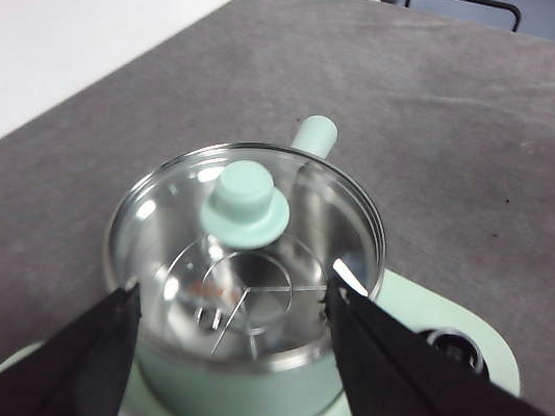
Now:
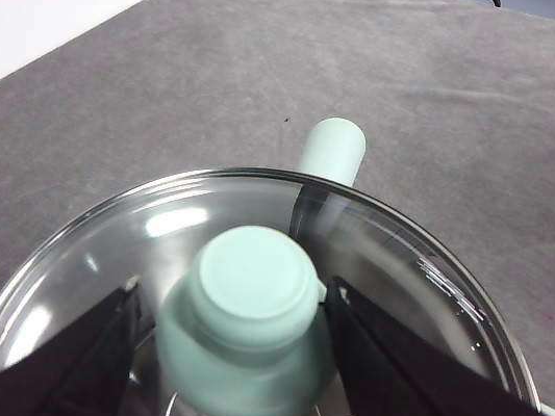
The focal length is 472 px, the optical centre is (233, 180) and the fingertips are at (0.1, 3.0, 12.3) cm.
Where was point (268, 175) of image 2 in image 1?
[266, 147]
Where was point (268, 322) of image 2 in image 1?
[249, 196]
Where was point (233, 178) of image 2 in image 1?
[246, 152]
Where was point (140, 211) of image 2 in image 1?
[195, 166]
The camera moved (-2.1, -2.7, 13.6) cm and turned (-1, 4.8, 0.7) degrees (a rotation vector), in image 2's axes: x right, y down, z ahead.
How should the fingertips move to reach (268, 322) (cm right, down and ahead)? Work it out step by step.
Match in image 1: (249, 196)
Lens distortion: small
Without the rotation = (249, 196) rotated by (1, -4.8, -0.7) degrees = (210, 188)
Shift in y = 188 − 322 = -134 px
Pixels from centre = 188 − 180 = 8 px
Depth = (focal length × move down − pixels from centre × move ahead) / shift = (472 × (-2.7) − 8 × 13.6) / (-134) = (-1274.4 − 108.8) / (-134) = -1383.2 / (-134) = 10.3 cm
Right of the camera = (x − centre x) × depth / focal length = (268 − 233) × 10.3 / 472 = 0.8 cm
Down from the camera = (y − centre y) × depth / focal length = (322 − 180) × 10.3 / 472 = 3.1 cm
From the fingertips = (right, down, depth) − fingertips = (0.8, 3.1, 10.3) − (0.1, 3.0, 12.3) = (0.7, 0.1, -2.0) cm
If I closed now, would that point be between the fingertips? yes
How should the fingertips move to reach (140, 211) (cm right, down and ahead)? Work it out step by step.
Match in image 1: (195, 166)
Lens distortion: small
Without the rotation = (195, 166) rotated by (1, -4.8, -0.7) degrees = (155, 158)
Shift in y = 158 − 211 = -53 px
Pixels from centre = 158 − 180 = -22 px
Depth = (focal length × move down − pixels from centre × move ahead) / shift = (472 × (-2.7) − (-22) × 13.6) / (-53) = (-1274.4 − (-299.2)) / (-53) = -975.2 / (-53) = 18.4 cm
Right of the camera = (x − centre x) × depth / focal length = (140 − 233) × 18.4 / 472 = -3.6 cm
Down from the camera = (y − centre y) × depth / focal length = (211 − 180) × 18.4 / 472 = 1.2 cm
From the fingertips = (right, down, depth) − fingertips = (-3.6, 1.2, 18.4) − (0.1, 3.0, 12.3) = (-3.7, -1.8, 6.1) cm
If I closed now, would that point be between the fingertips? no
